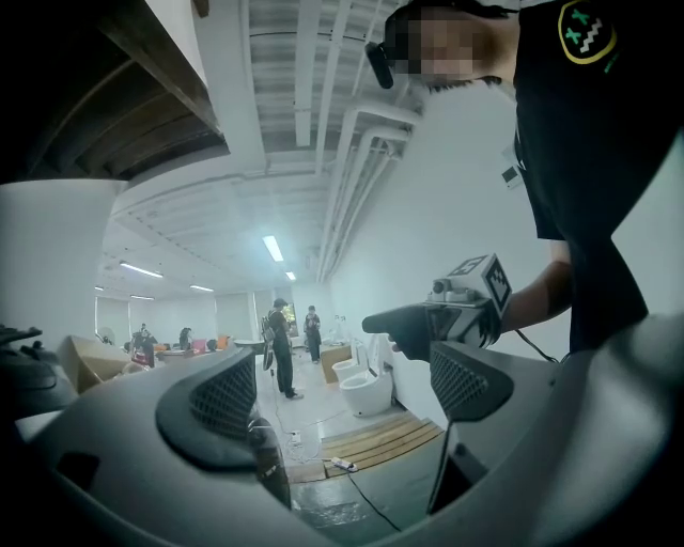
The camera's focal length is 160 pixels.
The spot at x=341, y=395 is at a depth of 225 centimetres.
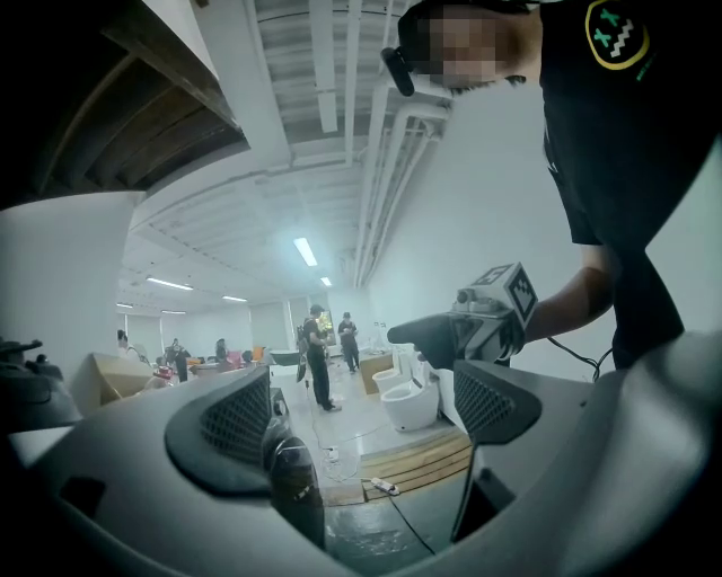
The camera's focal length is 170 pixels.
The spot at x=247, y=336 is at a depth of 455 centimetres.
